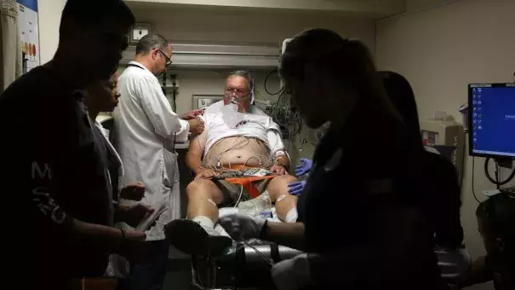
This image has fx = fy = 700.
Q: Tell me the distance from the viewpoint to the patient's sneaker seen at 196,238. (Unit: m) Use a full sentence.
A: The camera sees the patient's sneaker seen at 196,238 at a depth of 2.87 m.
Q: Tell me the distance from the viewpoint to the surface at 34,174. (Unit: m) Use a full sentence.
A: The camera sees the surface at 34,174 at a depth of 2.55 m.
Q: Tell me the distance from the viewpoint to the white lab coat seen at 150,142. (Unit: m) Use a full sentence.
A: The camera sees the white lab coat seen at 150,142 at a depth of 4.46 m.
Q: Tell me the distance from the viewpoint to the surface at 98,245. (Unit: m) Use a full sentence.
A: The camera sees the surface at 98,245 at a depth of 2.74 m.
Q: Tell me the distance from the viewpoint to the surface at 459,80. (Unit: m) Use a full sentence.
A: The camera sees the surface at 459,80 at a depth of 4.54 m.
Q: Tell me the distance from the viewpoint to the surface at 177,50. (Unit: m) Use a full sentence.
A: The camera sees the surface at 177,50 at a depth of 5.46 m.
Q: How far is the patient's sneaker seen at 196,238 to the surface at 34,174? (Unit: m) Use a full sentence.
A: The 3D distance between the patient's sneaker seen at 196,238 and the surface at 34,174 comes to 0.70 m.
